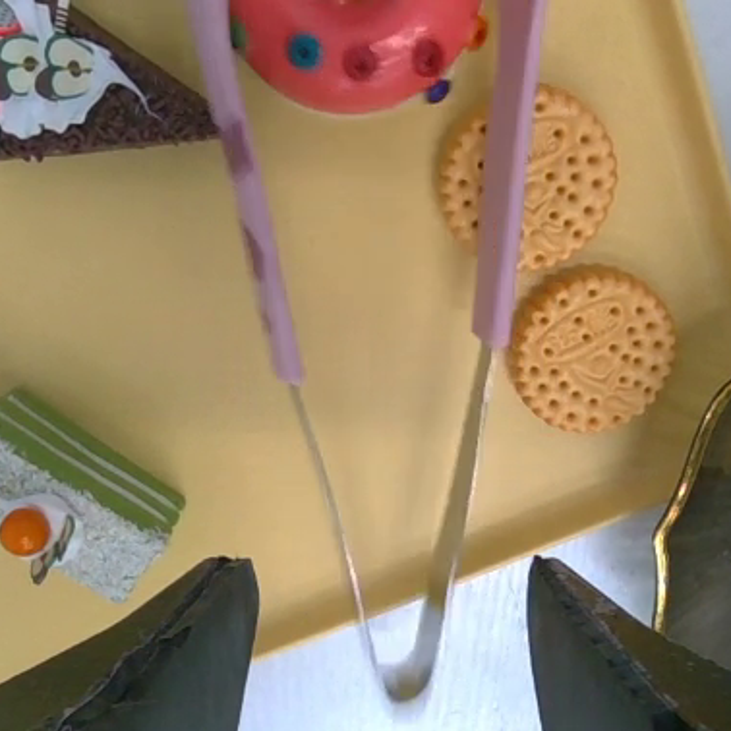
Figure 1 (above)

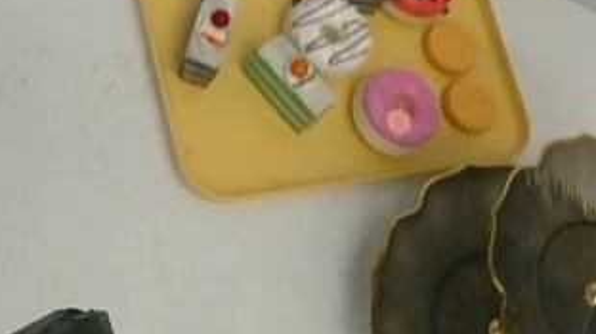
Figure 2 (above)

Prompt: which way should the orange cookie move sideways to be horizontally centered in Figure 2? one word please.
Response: Left.

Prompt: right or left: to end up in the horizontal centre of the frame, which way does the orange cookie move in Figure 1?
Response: Left.

